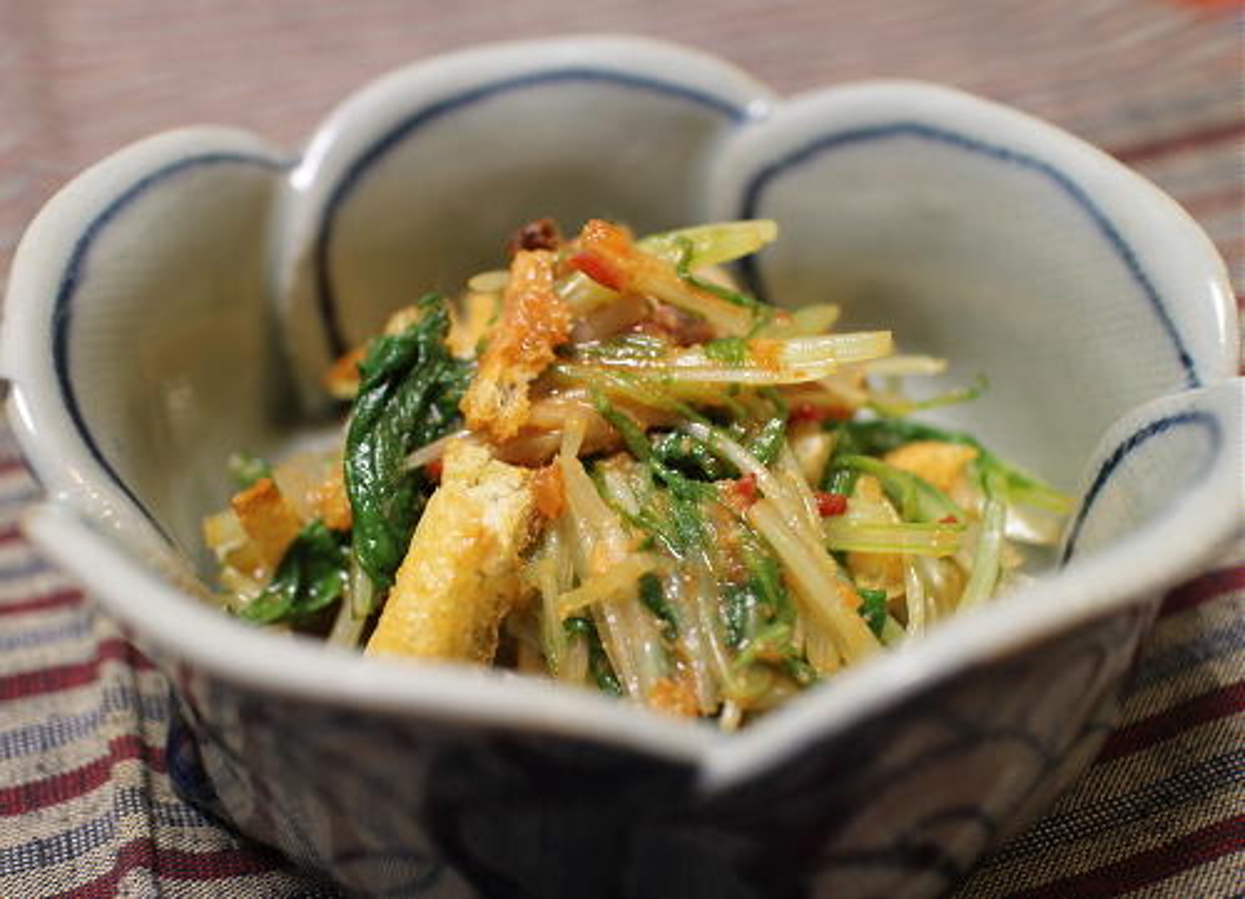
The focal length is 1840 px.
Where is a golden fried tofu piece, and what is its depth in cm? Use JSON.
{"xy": [459, 561], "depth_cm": 16.1}
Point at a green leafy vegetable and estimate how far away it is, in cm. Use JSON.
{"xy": [397, 432], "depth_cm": 18.2}
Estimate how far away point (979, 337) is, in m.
0.206
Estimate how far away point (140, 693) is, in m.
0.184
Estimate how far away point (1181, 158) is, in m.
0.256
